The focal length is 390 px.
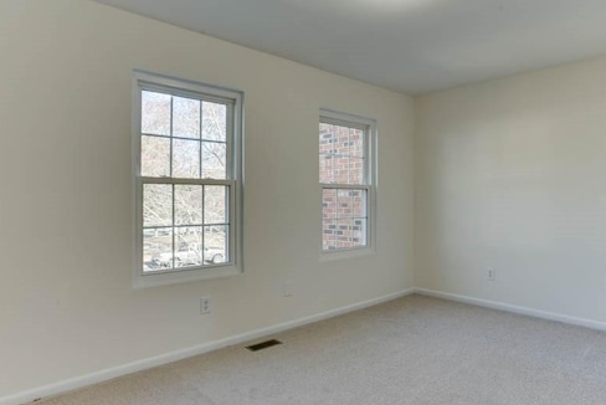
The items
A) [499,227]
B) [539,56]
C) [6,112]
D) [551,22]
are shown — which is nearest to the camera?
[6,112]

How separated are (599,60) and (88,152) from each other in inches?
167

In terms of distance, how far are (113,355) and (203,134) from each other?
1.71 meters

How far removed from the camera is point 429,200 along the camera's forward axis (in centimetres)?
477

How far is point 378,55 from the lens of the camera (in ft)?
11.5

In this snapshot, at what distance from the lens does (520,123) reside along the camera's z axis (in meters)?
3.98

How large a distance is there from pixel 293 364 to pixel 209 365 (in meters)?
0.60

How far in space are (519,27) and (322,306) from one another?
9.56 ft

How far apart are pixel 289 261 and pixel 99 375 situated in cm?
168

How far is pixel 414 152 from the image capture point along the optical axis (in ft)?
16.2

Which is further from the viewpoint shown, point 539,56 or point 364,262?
point 364,262

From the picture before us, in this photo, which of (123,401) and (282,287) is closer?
(123,401)

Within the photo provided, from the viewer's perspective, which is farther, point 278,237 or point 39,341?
point 278,237

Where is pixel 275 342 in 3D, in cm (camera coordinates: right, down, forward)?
(-23, 115, 326)

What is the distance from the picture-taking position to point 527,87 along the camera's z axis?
12.9ft

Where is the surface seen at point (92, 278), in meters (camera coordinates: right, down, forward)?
(-1.35, 0.49, 2.59)

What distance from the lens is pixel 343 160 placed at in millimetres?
4281

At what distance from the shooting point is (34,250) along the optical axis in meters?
2.40

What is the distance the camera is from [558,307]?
371 cm

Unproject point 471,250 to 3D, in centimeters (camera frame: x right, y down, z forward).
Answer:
(190, 54, 437)

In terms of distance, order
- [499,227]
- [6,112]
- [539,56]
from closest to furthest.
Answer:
[6,112]
[539,56]
[499,227]

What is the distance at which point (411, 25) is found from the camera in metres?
2.88

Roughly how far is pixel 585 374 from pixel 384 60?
291 centimetres
